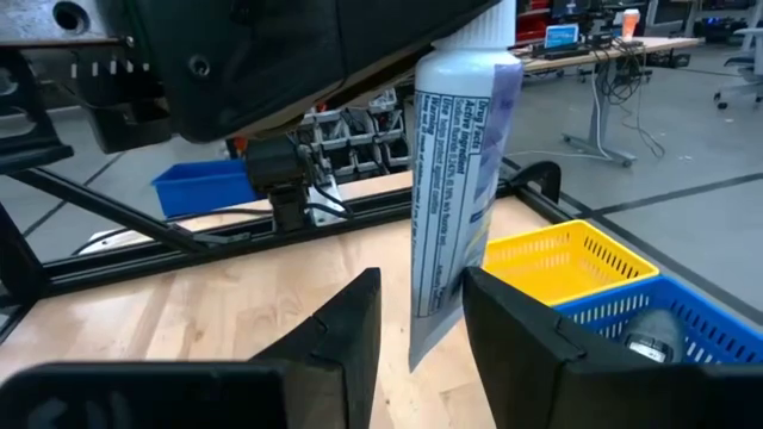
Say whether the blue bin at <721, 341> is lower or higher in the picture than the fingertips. Lower
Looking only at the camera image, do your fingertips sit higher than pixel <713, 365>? Yes
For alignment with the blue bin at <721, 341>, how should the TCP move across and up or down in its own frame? Right by 0.262 metres, down by 0.146 metres
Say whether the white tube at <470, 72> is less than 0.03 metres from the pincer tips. No
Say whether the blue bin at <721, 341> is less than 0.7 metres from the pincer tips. Yes
